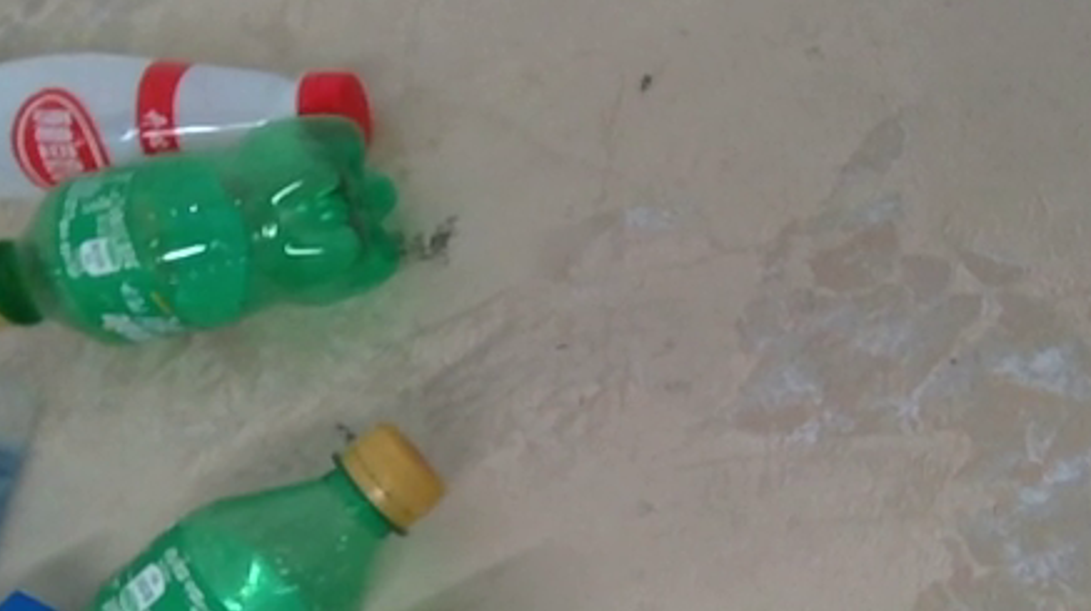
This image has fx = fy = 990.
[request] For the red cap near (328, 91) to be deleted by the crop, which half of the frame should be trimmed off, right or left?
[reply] left
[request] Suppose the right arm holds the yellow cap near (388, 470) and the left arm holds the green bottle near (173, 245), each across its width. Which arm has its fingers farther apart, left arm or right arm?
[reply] left arm
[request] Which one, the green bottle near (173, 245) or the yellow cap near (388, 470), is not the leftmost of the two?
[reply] the yellow cap
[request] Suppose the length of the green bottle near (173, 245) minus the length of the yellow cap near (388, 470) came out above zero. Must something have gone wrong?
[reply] no
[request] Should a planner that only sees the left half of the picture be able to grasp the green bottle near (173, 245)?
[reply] yes
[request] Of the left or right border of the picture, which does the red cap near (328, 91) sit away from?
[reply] right
